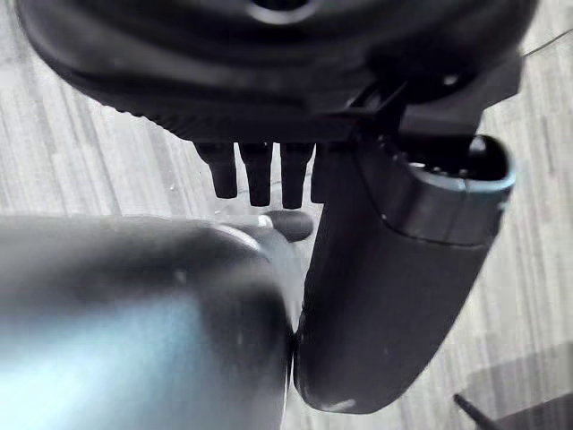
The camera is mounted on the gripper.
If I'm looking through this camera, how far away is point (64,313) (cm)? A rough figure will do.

~5 centimeters

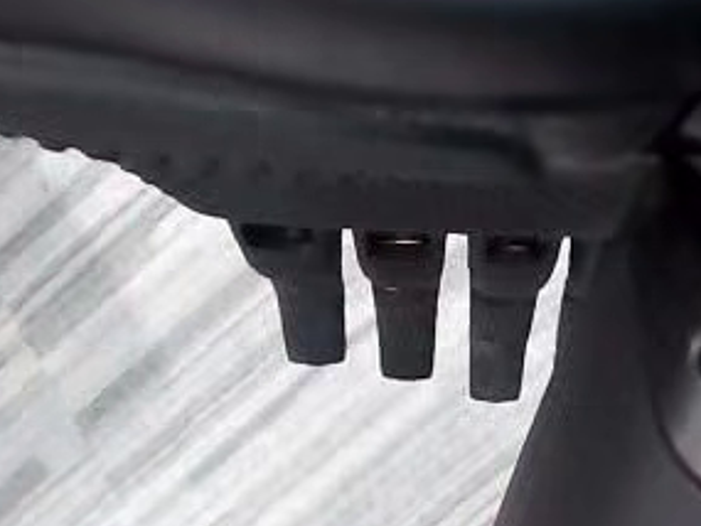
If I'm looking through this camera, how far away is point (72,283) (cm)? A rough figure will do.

~88 centimeters

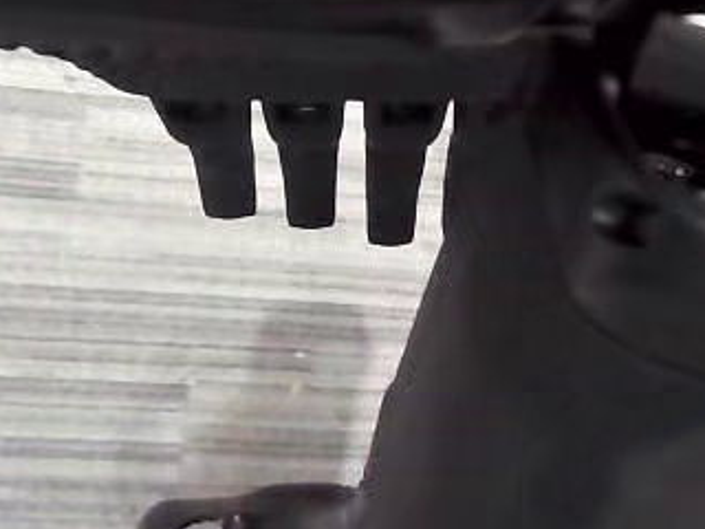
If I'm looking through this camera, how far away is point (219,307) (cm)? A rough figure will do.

~62 centimeters

